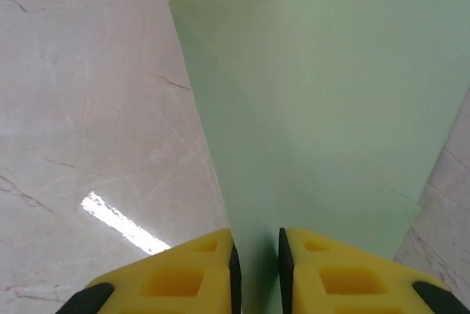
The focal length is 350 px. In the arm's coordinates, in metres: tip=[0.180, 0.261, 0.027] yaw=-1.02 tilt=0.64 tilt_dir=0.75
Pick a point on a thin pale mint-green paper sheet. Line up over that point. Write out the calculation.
Thin pale mint-green paper sheet: at (333, 63)
Going straight down, the gripper lands at: (268, 234)
Gap right in the image ≈ 0.023 m
Gap up in the image ≈ 0.054 m
Image right, in the arm's axes = (cos(yaw), sin(yaw)) = (cos(-1.02), sin(-1.02)) = (0.523, -0.852)
Image up, in the arm's axes = (-sin(yaw), cos(yaw)) = (0.852, 0.523)
Move = gap right * image right + gap up * image up = 0.023 * (0.523, -0.852) + 0.054 * (0.852, 0.523) = (0.058, 0.009) m
Goal = tip + move = (0.180, 0.261) + (0.058, 0.009) = (0.238, 0.270) m
Length of the move = sqrt(0.058^2 + 0.009^2) = 0.059 m
Lined up before moving (within 0.02 m)? 0.059 >= 0.02, so no
